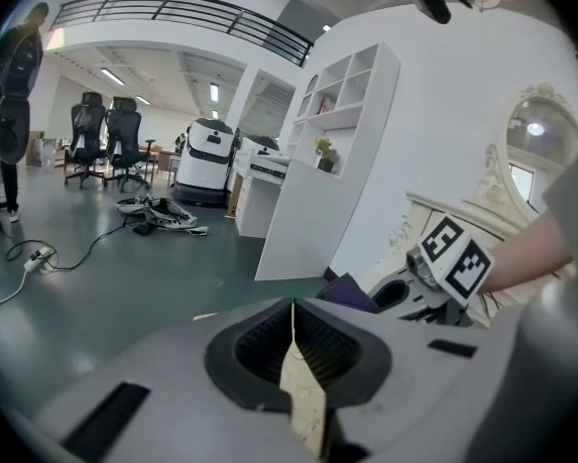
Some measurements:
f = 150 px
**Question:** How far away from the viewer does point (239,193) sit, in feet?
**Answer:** 5.5 feet

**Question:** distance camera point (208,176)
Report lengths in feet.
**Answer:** 5.5 feet

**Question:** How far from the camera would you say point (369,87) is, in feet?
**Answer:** 2.1 feet

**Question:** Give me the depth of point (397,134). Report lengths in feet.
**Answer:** 2.4 feet

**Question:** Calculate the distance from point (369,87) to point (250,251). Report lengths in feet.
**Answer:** 4.8 feet

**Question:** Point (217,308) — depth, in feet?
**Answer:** 2.2 feet

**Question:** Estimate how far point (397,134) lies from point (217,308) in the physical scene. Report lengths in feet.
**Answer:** 4.8 feet

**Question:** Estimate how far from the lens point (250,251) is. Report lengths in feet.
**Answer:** 4.1 feet

